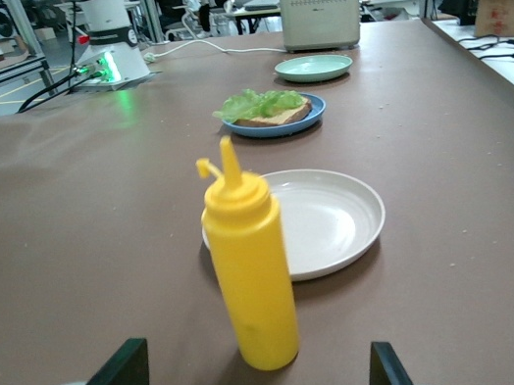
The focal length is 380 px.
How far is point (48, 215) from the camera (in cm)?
51.6
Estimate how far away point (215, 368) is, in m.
0.29
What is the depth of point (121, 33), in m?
1.05
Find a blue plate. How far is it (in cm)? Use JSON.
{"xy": [283, 130], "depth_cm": 64.6}
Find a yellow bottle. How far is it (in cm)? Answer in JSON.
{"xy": [242, 214], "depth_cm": 20.7}
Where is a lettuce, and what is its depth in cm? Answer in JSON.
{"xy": [247, 106], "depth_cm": 70.9}
